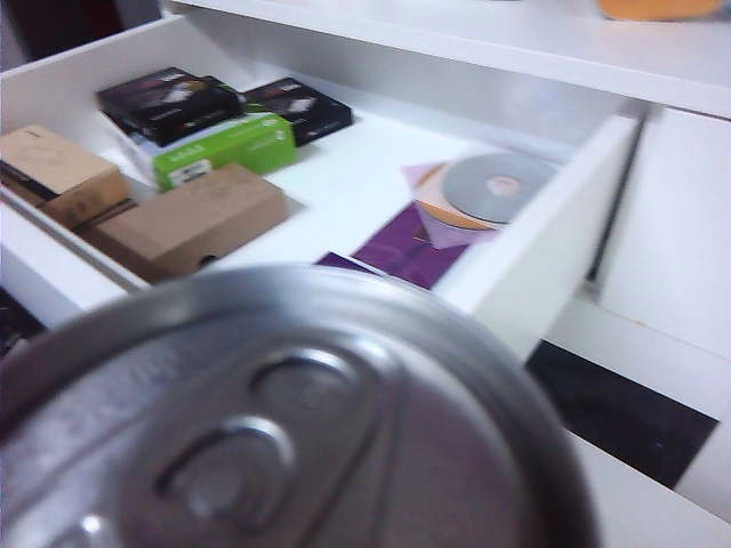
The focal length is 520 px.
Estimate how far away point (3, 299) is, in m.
0.362
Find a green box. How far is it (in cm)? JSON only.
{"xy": [259, 143], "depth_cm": 53.7}
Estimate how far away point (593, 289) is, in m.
0.470
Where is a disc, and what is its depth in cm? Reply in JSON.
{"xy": [488, 187], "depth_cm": 51.3}
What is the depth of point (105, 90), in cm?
57.8
